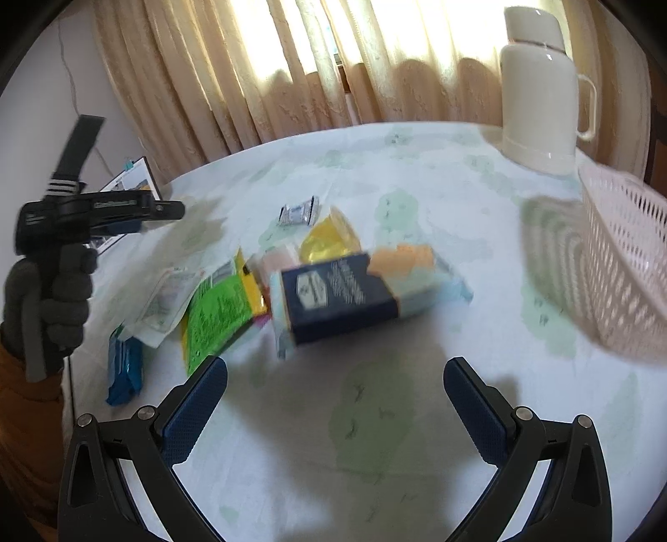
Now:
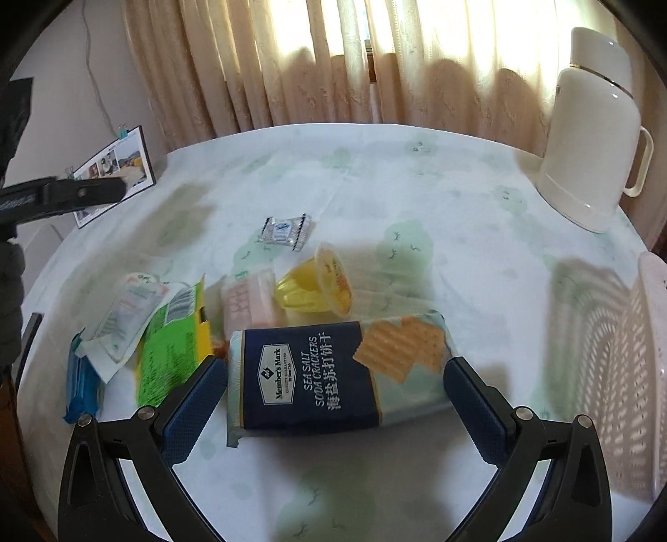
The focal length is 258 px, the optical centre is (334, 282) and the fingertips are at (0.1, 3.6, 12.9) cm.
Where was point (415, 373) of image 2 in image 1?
[416, 272]
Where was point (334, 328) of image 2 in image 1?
[349, 257]
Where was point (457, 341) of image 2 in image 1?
[448, 261]
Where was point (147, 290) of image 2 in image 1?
[187, 274]
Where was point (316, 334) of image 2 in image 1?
[336, 262]
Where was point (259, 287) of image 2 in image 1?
[287, 250]
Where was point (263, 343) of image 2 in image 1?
[297, 274]
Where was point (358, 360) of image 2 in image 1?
[371, 272]
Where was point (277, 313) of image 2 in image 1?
[304, 262]
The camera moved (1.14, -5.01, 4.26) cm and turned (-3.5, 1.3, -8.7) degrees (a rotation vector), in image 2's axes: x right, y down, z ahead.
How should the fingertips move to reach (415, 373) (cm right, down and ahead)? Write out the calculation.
Match in image 1: (416, 272)
Lens distortion: small
Without the rotation = (416, 272) rotated by (3.5, -1.3, 8.7) degrees = (412, 268)
Shift in y = 268 − 373 = -105 px
Pixels from centre = 268 − 282 = -14 px
Depth = (focal length × move down − pixels from centre × move ahead) ÷ shift = (258 × (-5.01) − (-14) × 4.26) ÷ (-105) = (-1292.58 − (-59.64)) ÷ (-105) = -1232.94 ÷ (-105) = 11.7 cm
Right of the camera ≈ 4.0 cm
Down from the camera ≈ 4.5 cm
Offset = (right, down, depth) − fingertips = (4.0, 4.5, 11.7) − (0.1, 3.6, 12.9) = (3.9, 0.9, -1.2) cm
If I closed now, would that point be between the fingertips? maybe
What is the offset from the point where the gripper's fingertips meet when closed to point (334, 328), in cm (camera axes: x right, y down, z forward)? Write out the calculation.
Match in image 1: (349, 257)
Lens distortion: small
Without the rotation = (349, 257) rotated by (3.5, -1.3, 8.7) degrees = (348, 243)
Shift in y = 243 − 328 = -85 px
Pixels from centre = 243 − 282 = -39 px
Depth = (focal length × move down − pixels from centre × move ahead) ÷ shift = (258 × (-5.01) − (-39) × 4.26) ÷ (-85) = (-1292.58 − (-166.14)) ÷ (-85) = -1126.44 ÷ (-85) = 13.3 cm
Right of the camera = (x − centre x) × depth ÷ focal length = (334 − 334) × 13.3 ÷ 258 = 0.0 cm
Down from the camera = (y − centre y) × depth ÷ focal length = (328 − 282) × 13.3 ÷ 258 = 2.4 cm
Offset = (right, down, depth) − fingertips = (0.0, 2.4, 13.3) − (0.1, 3.6, 12.9) = (-0.1, -1.2, 0.4) cm
If I closed now, would that point be between the fingertips? maybe
